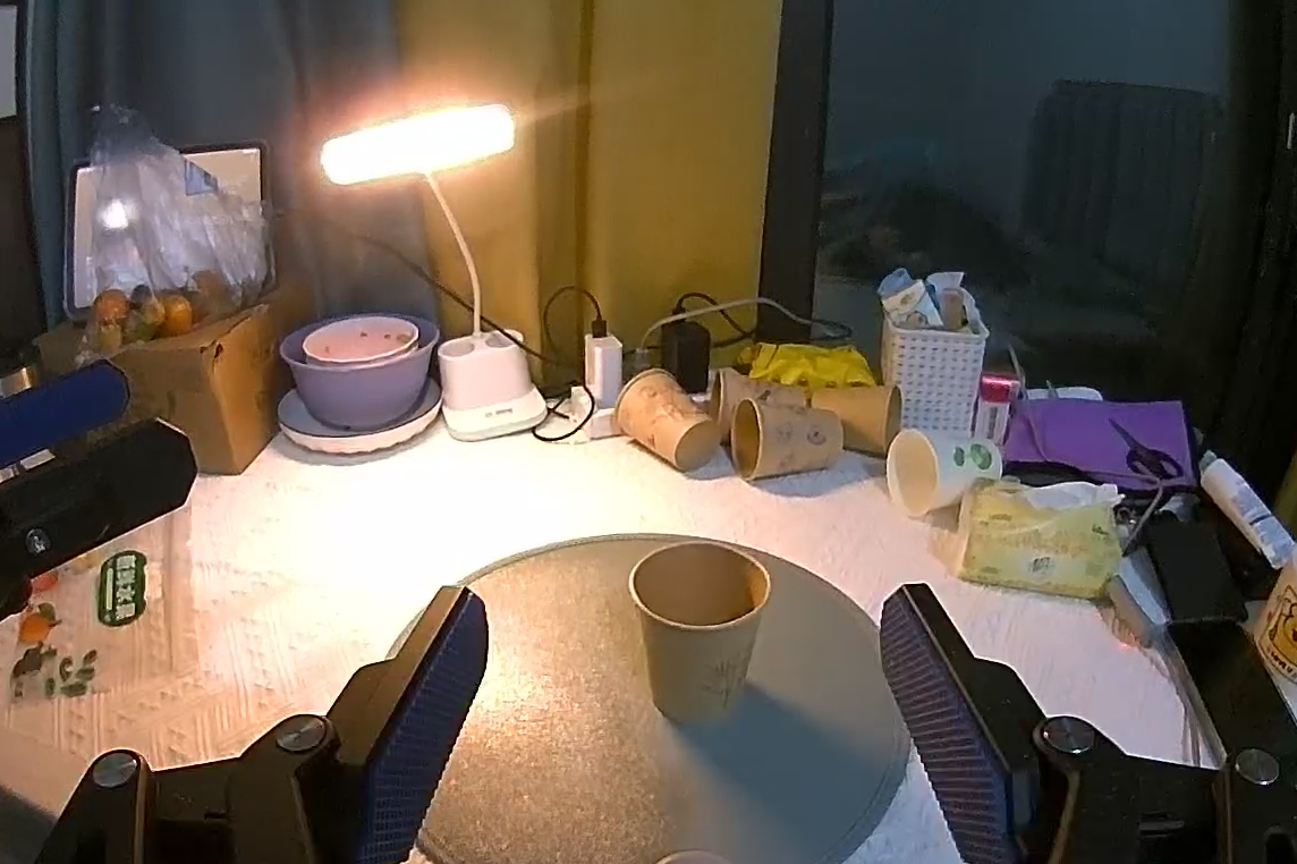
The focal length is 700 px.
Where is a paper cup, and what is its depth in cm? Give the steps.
Location: (700, 649)
Opposite edges: (643, 642), (762, 617)
Span in the image = √((762 − 643)² + (642 − 617)²) = 122 px
True span ≈ 6.0 cm
Distance from the camera = focal length × true span ÷ span in the image = 700 × 6.0 ÷ 122 = 34.4 cm
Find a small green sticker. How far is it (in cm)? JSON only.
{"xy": [124, 586], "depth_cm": 39.0}
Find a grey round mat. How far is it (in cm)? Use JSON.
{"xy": [581, 745], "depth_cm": 34.0}
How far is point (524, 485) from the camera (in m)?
0.588
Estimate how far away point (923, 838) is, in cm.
28.6
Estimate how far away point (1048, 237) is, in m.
0.857
